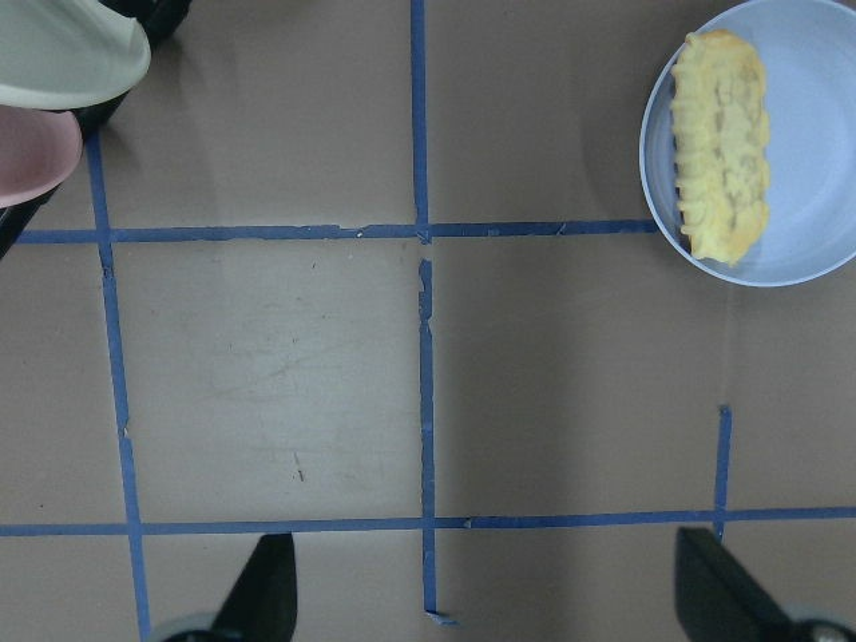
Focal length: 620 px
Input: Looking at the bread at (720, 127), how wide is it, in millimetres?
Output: 61 mm
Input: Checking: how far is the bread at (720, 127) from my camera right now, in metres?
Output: 0.419 m
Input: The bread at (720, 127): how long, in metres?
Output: 0.157 m
